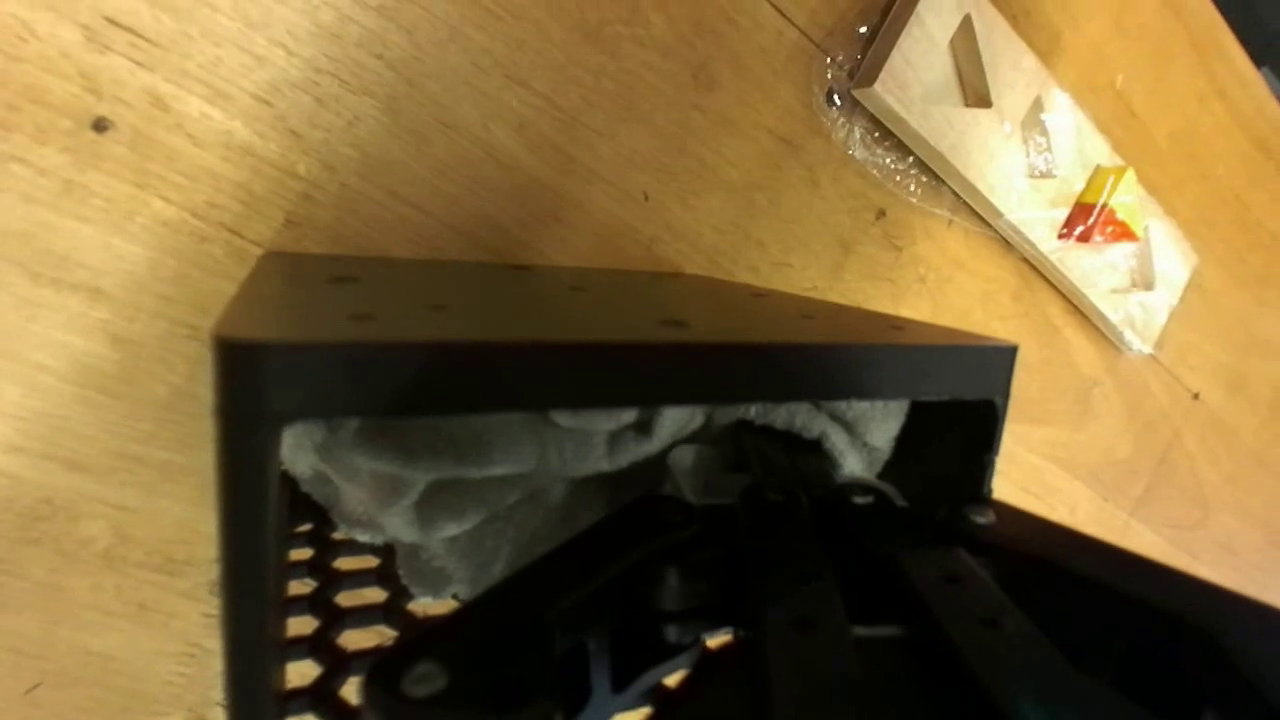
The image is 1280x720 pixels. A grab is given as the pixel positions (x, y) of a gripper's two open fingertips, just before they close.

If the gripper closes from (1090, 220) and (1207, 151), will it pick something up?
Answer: No

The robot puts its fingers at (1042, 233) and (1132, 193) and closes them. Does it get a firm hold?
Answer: Yes

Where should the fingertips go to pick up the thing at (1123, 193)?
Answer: [[1094, 270], [1102, 135]]

